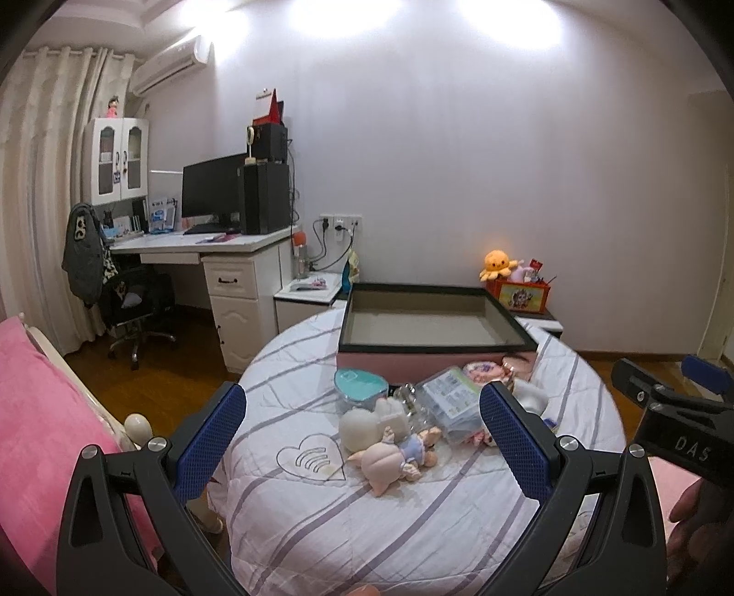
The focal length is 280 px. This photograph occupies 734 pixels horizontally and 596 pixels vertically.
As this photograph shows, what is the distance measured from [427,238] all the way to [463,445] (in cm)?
134.7

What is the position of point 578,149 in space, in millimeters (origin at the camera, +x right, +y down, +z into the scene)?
(1256, -876, 1076)

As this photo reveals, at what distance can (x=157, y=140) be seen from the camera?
1.548 meters

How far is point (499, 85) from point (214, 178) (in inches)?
68.06

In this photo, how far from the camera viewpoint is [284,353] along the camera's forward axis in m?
0.415

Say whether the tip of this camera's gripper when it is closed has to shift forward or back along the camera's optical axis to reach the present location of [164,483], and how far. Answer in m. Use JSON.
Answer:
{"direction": "back", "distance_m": 0.085}

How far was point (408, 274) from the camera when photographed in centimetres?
157.3

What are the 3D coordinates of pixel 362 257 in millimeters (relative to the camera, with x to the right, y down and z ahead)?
(14, -248, 1593)

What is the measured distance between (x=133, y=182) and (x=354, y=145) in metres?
1.804

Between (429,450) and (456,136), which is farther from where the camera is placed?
(456,136)

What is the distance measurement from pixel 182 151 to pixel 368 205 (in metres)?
1.460

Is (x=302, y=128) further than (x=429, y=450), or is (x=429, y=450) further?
(x=302, y=128)

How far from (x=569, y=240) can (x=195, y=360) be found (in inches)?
92.51

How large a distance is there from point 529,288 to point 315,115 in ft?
4.868

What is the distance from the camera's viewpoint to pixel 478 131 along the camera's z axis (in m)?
1.204

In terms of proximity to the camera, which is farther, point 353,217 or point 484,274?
point 353,217

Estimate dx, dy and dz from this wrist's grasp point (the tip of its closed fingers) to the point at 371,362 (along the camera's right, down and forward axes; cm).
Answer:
(1.5, 4.2, 21.7)

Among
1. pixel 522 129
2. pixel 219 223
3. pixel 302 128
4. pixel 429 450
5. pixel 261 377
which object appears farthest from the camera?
pixel 219 223

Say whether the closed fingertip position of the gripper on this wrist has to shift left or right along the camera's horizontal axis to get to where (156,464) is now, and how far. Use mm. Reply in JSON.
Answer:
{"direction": "left", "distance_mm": 54}

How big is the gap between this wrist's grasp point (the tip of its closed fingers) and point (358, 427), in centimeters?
14.2

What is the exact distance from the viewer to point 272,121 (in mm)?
1182

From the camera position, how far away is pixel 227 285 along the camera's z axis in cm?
121.1

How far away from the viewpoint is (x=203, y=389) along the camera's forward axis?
1.277m

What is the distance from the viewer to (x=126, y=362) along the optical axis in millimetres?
1360

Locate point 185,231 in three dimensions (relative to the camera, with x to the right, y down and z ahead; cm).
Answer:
(-113.0, -45.3, 154.5)

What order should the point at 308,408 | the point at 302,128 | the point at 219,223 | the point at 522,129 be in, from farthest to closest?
the point at 219,223 > the point at 302,128 > the point at 522,129 > the point at 308,408

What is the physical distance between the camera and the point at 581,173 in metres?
1.126
